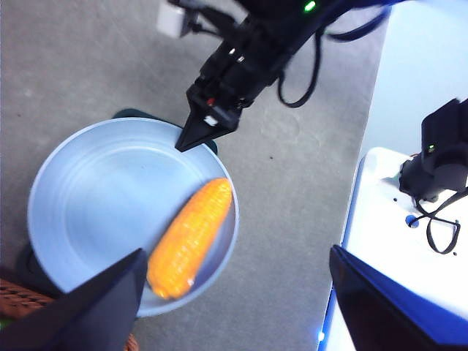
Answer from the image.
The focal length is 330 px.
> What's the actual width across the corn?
5 cm.
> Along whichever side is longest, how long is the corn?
15 cm.
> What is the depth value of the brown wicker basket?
33 cm.
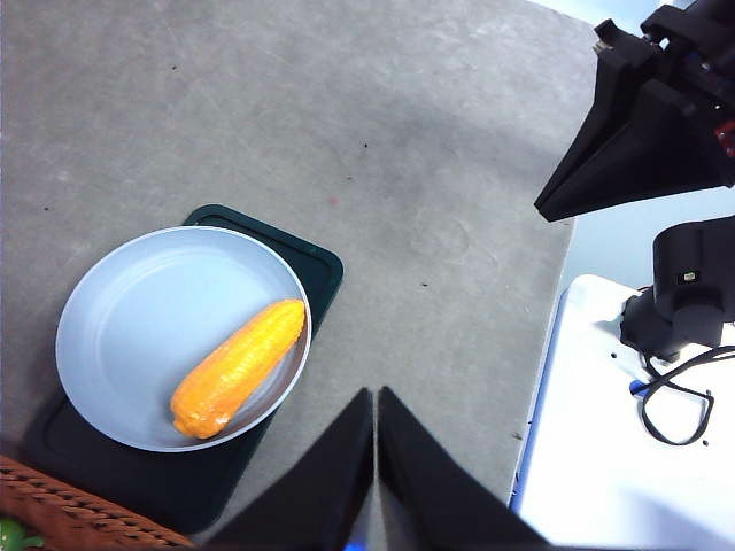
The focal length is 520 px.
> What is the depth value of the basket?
34 cm.
